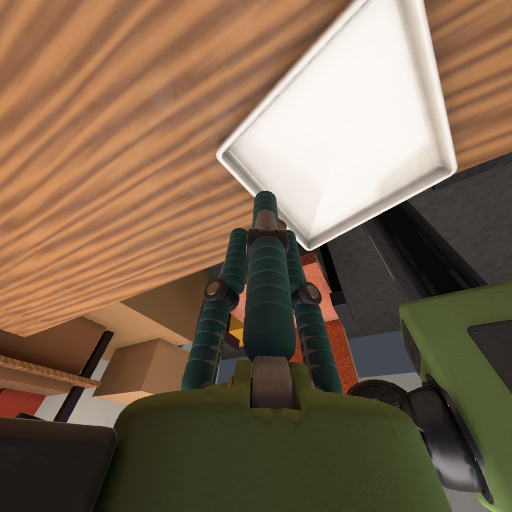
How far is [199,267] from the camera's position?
0.439 meters

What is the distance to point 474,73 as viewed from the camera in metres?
0.210

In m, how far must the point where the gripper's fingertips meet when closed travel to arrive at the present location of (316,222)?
0.237

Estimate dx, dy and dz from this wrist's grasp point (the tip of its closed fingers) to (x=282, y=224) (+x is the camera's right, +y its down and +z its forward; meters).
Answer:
(0.012, -0.007, 0.001)

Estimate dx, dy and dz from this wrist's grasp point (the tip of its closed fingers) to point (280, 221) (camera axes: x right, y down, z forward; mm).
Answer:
(11, -9, 1)

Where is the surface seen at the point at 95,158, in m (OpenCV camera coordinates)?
(-0.223, -0.136, 0.283)

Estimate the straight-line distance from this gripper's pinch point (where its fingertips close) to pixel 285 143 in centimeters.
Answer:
18.5

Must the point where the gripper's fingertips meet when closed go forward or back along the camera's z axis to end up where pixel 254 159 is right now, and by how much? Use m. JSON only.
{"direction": "forward", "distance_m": 0.143}

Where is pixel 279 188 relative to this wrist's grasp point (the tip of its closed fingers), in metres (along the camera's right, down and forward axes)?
(0.030, -0.087, 0.171)

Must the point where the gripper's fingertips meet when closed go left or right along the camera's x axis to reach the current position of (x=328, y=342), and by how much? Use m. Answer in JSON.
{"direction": "right", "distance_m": 0.028}

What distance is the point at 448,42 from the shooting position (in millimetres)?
195

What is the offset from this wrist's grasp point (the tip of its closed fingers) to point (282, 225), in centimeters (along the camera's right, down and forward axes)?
(1.2, -0.7, 0.1)

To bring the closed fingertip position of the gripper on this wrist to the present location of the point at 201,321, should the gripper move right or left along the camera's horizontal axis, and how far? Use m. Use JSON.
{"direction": "left", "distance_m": 0.031}

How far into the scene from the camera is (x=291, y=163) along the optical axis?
0.904 feet

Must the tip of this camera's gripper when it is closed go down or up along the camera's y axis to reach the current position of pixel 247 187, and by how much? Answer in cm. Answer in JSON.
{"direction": "up", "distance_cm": 8.1}

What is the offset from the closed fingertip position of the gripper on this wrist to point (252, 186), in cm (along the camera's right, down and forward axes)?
(-1.0, -8.5, 15.6)

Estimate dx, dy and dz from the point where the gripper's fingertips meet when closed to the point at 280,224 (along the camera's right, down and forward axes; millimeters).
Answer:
(11, -7, 0)
